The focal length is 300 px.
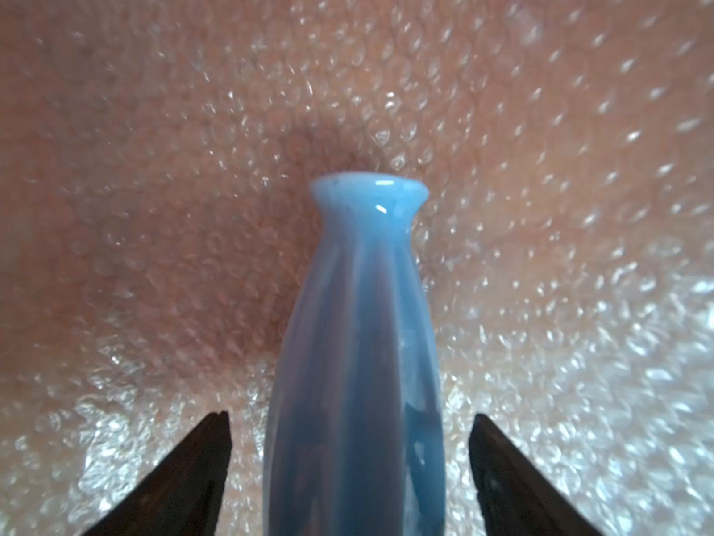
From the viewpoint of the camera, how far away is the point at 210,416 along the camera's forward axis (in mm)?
89

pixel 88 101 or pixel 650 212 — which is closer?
pixel 88 101

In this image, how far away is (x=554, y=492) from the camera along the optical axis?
6.8 centimetres

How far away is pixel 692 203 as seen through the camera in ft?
0.426

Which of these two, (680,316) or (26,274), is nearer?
(26,274)

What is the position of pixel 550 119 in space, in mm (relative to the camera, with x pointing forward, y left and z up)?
(120, -77, 56)

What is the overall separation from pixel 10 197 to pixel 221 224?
3.00 inches

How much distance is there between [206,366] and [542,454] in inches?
6.04

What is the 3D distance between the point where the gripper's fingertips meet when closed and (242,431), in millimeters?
58

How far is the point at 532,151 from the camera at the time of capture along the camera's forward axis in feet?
0.397

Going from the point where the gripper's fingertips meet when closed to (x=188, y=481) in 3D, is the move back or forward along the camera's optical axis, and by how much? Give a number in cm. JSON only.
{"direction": "back", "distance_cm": 2.3}

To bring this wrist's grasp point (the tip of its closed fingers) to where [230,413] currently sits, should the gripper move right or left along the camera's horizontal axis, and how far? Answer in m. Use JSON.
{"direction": "left", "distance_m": 0.051}

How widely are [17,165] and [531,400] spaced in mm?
223

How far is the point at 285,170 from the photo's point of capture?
115mm

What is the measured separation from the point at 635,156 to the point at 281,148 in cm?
14.5

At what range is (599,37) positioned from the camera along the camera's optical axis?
0.117 m

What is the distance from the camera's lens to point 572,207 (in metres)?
0.126

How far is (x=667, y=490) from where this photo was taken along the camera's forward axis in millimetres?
149

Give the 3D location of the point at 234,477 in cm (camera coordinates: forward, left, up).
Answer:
(13.0, 5.3, -8.4)

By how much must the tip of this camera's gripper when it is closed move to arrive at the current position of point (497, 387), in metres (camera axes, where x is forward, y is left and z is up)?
(0.038, -0.063, -0.001)

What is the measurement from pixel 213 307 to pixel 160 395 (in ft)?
0.134

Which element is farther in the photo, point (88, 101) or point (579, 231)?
point (579, 231)

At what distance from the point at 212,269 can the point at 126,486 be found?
0.095m

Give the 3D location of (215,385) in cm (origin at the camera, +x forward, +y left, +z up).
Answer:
(12.4, 5.9, -4.5)

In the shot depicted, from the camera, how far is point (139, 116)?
107 millimetres
